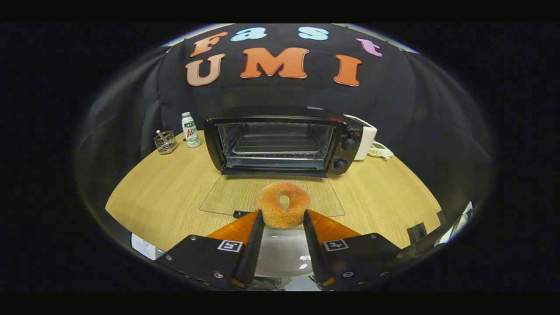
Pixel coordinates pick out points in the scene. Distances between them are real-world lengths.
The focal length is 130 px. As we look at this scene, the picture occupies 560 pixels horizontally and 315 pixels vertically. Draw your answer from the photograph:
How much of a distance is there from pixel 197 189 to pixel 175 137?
2.227 ft

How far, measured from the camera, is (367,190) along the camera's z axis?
0.927ft

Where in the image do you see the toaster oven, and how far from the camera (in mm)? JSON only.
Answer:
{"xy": [280, 144], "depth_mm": 358}

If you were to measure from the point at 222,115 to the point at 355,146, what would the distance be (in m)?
0.32

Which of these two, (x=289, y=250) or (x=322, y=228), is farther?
(x=289, y=250)

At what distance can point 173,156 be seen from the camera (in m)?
0.47

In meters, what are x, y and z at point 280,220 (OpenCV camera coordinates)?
(0.016, 0.048, 0.139)

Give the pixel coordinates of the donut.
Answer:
[283, 208]

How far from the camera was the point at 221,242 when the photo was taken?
3.08 inches

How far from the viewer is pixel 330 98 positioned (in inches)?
21.17

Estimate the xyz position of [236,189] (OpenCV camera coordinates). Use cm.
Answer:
(-7.5, 2.7, 31.4)

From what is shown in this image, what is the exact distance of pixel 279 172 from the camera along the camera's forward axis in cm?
32.3

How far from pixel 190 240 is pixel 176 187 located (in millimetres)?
333

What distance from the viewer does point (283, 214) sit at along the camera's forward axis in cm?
14.2

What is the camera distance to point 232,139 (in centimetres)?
36.2

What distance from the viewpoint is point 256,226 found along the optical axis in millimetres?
112

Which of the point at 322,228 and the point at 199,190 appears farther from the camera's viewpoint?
the point at 199,190

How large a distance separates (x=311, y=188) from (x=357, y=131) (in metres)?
0.19

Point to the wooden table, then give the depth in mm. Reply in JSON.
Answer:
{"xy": [166, 192], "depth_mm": 292}

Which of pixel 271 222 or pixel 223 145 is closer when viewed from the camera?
pixel 271 222

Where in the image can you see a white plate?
(282, 256)
